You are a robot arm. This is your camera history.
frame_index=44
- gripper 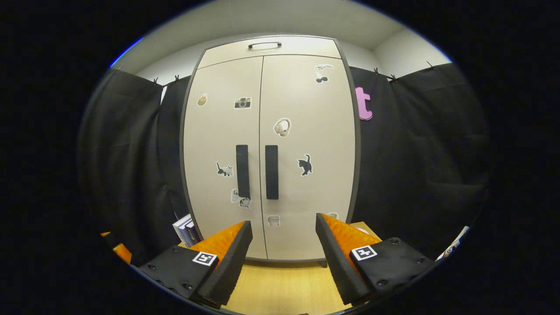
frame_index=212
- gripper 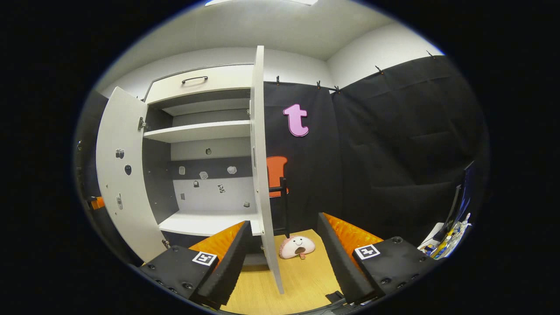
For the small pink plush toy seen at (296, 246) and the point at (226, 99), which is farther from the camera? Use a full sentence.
Of the small pink plush toy seen at (296, 246) and the point at (226, 99), the one farther from the camera is the small pink plush toy seen at (296, 246).
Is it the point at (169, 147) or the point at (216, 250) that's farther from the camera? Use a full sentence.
Measured from the camera, the farther of the point at (169, 147) and the point at (216, 250) is the point at (169, 147).
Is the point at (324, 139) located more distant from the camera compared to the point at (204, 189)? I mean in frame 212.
yep
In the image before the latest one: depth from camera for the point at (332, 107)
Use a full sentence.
Seen from the camera, the point at (332, 107) lies at a depth of 34.0cm.
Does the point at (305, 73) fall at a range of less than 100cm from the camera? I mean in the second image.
yep
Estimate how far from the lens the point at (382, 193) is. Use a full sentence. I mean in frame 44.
The point at (382, 193) appears at a camera distance of 87.5cm.
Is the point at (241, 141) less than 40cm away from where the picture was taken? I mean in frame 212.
yep
